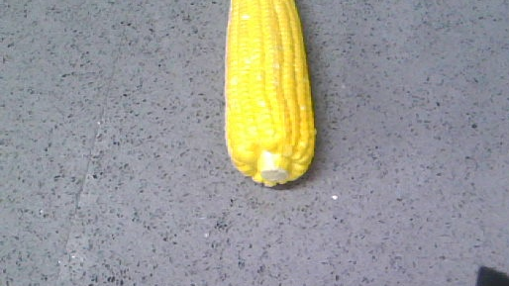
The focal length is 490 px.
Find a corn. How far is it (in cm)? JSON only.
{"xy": [269, 125], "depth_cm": 25.4}
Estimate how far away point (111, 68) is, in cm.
32.9
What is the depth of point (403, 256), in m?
0.271
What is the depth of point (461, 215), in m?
0.283
